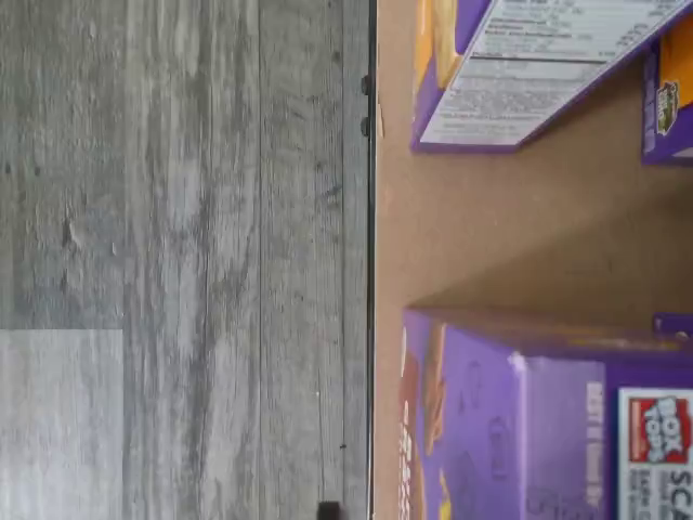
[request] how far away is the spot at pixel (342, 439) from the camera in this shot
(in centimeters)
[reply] About 37.0 cm from the camera.
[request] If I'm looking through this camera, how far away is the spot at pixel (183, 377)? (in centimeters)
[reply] Depth: 36.9 cm.
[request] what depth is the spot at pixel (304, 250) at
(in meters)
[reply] The camera is 0.371 m from the spot at pixel (304, 250).
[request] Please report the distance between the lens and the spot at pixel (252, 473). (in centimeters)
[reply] 36.9 cm from the camera.
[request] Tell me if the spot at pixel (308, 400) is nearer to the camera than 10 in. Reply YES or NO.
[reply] NO.
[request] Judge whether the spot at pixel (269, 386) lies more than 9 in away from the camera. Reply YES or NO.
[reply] YES.
